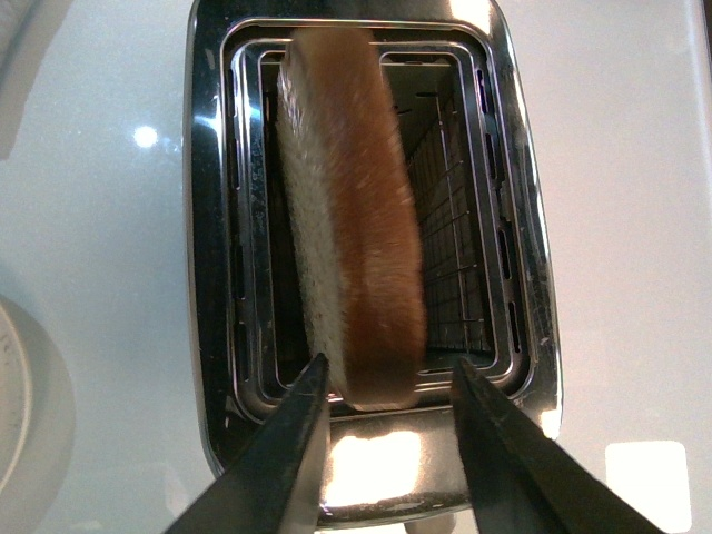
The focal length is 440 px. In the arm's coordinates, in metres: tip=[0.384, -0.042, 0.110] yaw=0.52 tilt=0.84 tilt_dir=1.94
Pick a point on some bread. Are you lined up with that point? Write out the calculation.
Bread: pixel (356, 223)
Spot straight below the gripper: (382, 373)
Error right in the image ~ -0.009 m
Error up in the image ~ 0.034 m
Image right, in the arm's axes = (cos(yaw), sin(yaw)) = (cos(0.52), sin(0.52)) = (0.868, 0.497)
Image up, in the arm's axes = (-sin(yaw), cos(yaw)) = (-0.497, 0.868)
Move = error right * image right + error up * image up = -0.009 * (0.868, 0.497) + 0.034 * (-0.497, 0.868) = (-0.025, 0.025) m
Target = tip + move = (0.384, -0.042) + (-0.025, 0.025) = (0.359, -0.017) m
Length of the move = sqrt((-0.025)**2 + 0.025**2) = 0.035 m
Lined up (within 0.02 m)? 0.035 >= 0.02, so no
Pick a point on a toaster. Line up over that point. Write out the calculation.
Toaster: pixel (217, 223)
Spot straight below the gripper: (382, 373)
Error right in the image ~ -0.053 m
Error up in the image ~ 0.060 m
Image right, in the arm's axes = (cos(yaw), sin(yaw)) = (cos(0.52), sin(0.52)) = (0.868, 0.497)
Image up, in the arm's axes = (-sin(yaw), cos(yaw)) = (-0.497, 0.868)
Move = error right * image right + error up * image up = -0.053 * (0.868, 0.497) + 0.060 * (-0.497, 0.868) = (-0.076, 0.026) m
Target = tip + move = (0.384, -0.042) + (-0.076, 0.026) = (0.308, -0.016) m
Length of the move = sqrt((-0.076)**2 + 0.026**2) = 0.080 m
Lined up before the move (within 0.02 m)? 0.080 >= 0.02, so no
